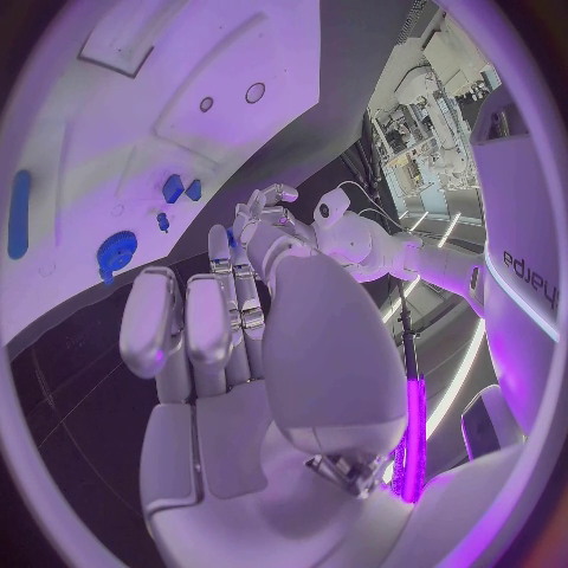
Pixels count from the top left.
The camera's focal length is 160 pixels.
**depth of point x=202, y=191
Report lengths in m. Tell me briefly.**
The camera sees point x=202, y=191 at a depth of 0.214 metres.

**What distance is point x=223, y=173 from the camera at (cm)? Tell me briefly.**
Measured from the camera, point x=223, y=173 is 21.3 centimetres away.

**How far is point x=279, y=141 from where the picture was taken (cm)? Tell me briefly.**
Point x=279, y=141 has a depth from the camera of 23.1 centimetres.

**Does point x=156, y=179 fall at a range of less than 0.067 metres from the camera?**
No.

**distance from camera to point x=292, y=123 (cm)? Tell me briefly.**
Looking through the camera, point x=292, y=123 is about 20.1 centimetres away.

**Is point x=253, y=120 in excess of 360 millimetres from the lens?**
No.

